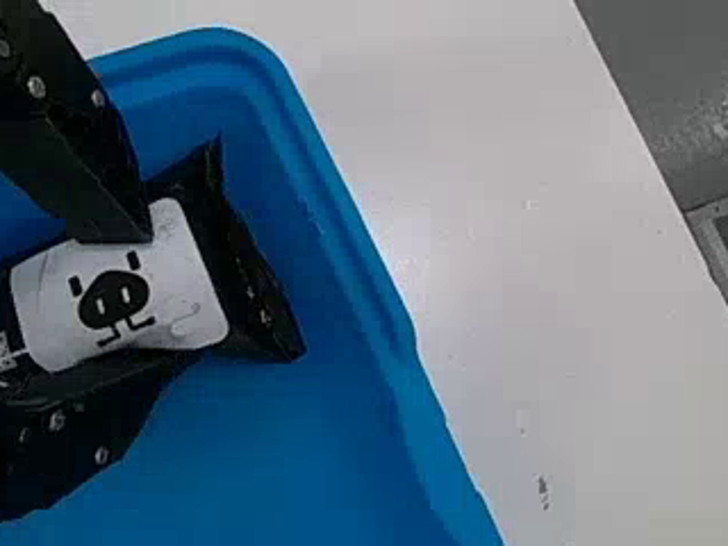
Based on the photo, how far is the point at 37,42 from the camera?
107 millimetres

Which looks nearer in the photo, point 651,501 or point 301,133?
point 301,133

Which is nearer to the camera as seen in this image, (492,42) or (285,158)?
(285,158)

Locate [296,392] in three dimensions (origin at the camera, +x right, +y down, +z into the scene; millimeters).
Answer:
(-30, 52, 215)

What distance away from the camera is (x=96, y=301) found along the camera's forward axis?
163 mm

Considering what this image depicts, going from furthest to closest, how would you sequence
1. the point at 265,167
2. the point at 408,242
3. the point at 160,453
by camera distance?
the point at 408,242 → the point at 160,453 → the point at 265,167

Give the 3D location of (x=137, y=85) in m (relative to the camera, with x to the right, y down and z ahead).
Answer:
(-0.074, -0.061, 0.154)

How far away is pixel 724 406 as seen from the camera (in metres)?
0.266

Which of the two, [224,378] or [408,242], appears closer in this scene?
[224,378]

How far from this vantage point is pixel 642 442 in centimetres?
25.3

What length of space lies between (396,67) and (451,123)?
4.1cm

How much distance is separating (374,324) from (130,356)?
80mm

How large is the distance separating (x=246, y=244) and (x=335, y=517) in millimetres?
124

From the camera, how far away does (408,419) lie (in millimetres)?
159

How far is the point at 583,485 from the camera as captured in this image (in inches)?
9.56

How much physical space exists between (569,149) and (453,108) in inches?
2.62

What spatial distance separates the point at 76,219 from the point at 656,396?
0.275 m

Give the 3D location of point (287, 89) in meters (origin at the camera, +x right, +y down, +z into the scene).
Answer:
(-0.025, -0.059, 0.157)

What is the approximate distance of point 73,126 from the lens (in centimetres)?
12.6

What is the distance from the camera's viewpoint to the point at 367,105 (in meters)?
0.247

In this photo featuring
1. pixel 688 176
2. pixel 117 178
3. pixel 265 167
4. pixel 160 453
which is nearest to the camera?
pixel 117 178

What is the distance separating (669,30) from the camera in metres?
1.336

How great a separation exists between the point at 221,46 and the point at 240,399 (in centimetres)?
14.0
